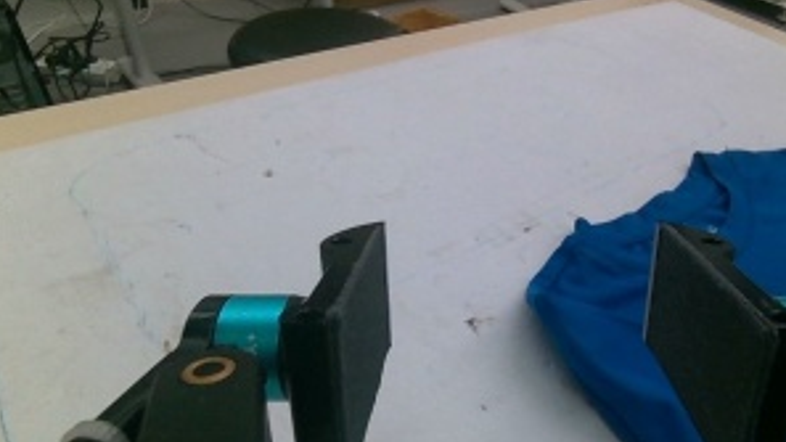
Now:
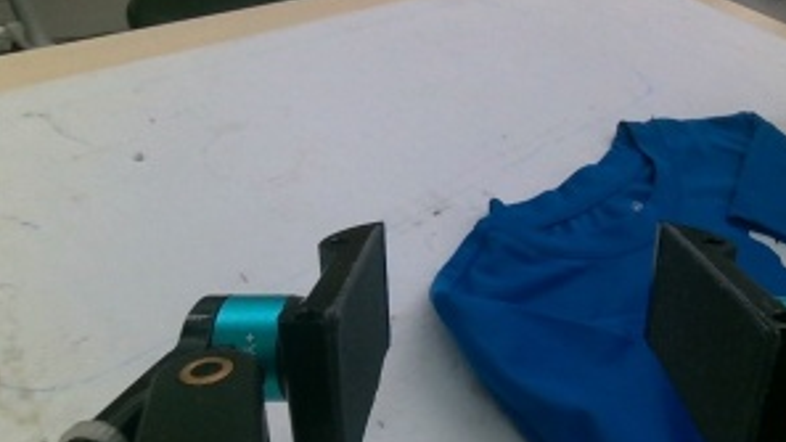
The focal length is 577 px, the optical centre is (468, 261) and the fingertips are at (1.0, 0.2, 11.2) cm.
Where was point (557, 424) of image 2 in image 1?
[643, 414]
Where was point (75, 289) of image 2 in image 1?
[224, 281]
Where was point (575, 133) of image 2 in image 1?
[653, 162]
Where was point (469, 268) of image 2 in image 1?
[558, 278]
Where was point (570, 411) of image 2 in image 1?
[656, 402]
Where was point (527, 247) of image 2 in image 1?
[611, 262]
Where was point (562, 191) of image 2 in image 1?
[641, 214]
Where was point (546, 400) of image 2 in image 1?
[635, 393]
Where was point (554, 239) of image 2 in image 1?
[634, 256]
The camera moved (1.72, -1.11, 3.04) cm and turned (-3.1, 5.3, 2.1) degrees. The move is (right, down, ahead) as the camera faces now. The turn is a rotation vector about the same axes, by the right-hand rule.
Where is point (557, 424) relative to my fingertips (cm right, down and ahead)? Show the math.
Same point in image 1: (643, 414)
Lens distortion: small
Corrected for the turn = (643, 414) rotated by (3.1, -5.3, -2.1) degrees = (589, 373)
Parallax in y = 373 - 424 = -51 px
Pixels from centre = 373 - 261 = 112 px
Depth = (focal length × move down - pixels from centre × move ahead) / parallax = (577 × (-1.11) - 112 × 3.04) / (-51) = (-640.47 - 340.48) / (-51) = -980.95 / (-51) = 19.2 cm
Right of the camera = (x - centre x) × depth / focal length = (557 - 468) × 19.2 / 577 = 3.0 cm
Down from the camera = (y - centre y) × depth / focal length = (424 - 261) × 19.2 / 577 = 5.4 cm
From the fingertips = (right, down, depth) - fingertips = (3.0, 5.4, 19.2) - (1.0, 0.2, 11.2) = (2.0, 5.2, 8.0) cm
If I closed now, would that point be between the fingertips? no
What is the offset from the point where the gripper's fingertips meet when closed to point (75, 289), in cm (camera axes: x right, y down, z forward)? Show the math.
Same point in image 1: (224, 281)
Lens distortion: small
Corrected for the turn = (224, 281) rotated by (3.1, -5.3, -2.1) degrees = (159, 260)
Parallax in x = 159 - 75 = 84 px
Pixels from centre = 159 - 468 = -309 px
Depth = (focal length × move right - pixels from centre × move ahead) / parallax = (577 × 1.72 - (-309) × 3.04) / 84 = (992.44 - (-939.36)) / 84 = 1931.8 / 84 = 23.0 cm
Right of the camera ≈ -15.9 cm
Down from the camera ≈ 1.1 cm
From the fingertips = (right, down, depth) - fingertips = (-15.9, 1.1, 23.0) - (1.0, 0.2, 11.2) = (-16.9, 0.9, 11.8) cm
If I closed now, would that point be between the fingertips? no
